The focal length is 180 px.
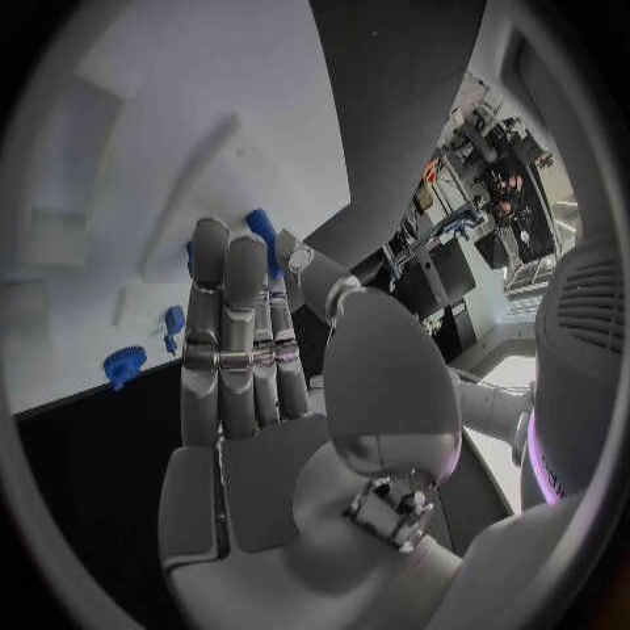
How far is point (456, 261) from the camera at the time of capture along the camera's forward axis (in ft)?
2.90

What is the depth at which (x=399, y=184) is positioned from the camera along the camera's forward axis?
23.0cm

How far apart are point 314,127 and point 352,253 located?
0.38 meters

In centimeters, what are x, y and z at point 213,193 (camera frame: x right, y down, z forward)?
(-5.7, -5.7, 8.6)

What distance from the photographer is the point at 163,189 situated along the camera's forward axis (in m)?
0.06

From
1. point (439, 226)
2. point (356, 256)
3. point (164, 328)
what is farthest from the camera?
point (439, 226)

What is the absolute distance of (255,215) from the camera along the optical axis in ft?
0.38

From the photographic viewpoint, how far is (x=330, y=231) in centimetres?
25.2

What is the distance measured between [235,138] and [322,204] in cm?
11.5

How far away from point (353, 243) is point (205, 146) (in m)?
0.35

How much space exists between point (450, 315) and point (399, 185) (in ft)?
11.91

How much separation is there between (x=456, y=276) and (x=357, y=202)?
3.631 feet

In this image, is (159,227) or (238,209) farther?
(238,209)

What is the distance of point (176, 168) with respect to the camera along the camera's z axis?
60 millimetres

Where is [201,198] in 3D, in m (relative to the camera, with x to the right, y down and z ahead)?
(-0.063, -0.054, 0.083)

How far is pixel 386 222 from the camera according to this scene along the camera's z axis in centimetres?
36.7

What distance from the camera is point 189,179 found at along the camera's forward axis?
6.9 centimetres

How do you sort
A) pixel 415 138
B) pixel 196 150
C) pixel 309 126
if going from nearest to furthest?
pixel 196 150 → pixel 309 126 → pixel 415 138

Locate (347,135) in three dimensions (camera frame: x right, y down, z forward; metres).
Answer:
(0.030, -0.113, 0.111)

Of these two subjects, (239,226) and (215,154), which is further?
(239,226)

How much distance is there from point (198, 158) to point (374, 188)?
215mm

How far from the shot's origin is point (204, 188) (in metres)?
0.08

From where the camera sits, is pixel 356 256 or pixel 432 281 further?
pixel 432 281
